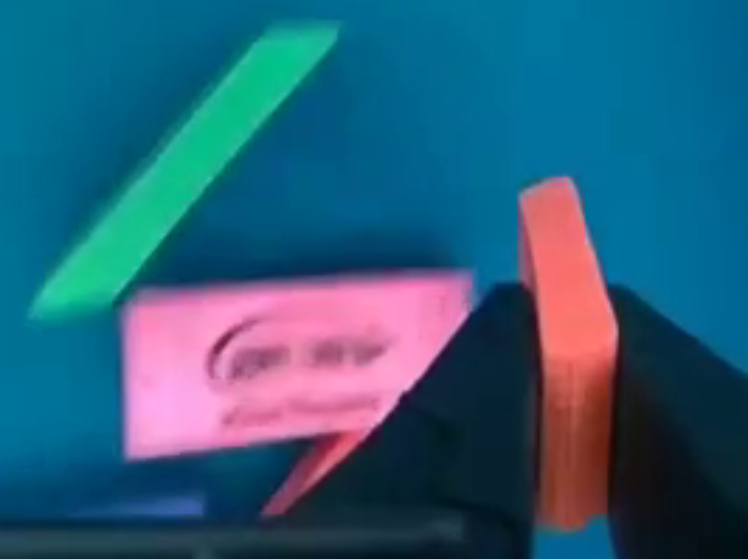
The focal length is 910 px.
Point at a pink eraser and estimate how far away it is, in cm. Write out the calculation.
Pixel: (268, 360)
Edge pixels: (292, 283), (303, 437)
Apparent span = √((303 - 292)² + (437 - 283)²) = 154 px
True span ≈ 2.2 cm
Depth = focal length × true span / apparent span = 910 × 2.2 / 154 = 13.0 cm
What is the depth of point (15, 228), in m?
0.12
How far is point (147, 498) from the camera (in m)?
0.14
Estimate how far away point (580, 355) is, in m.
0.09
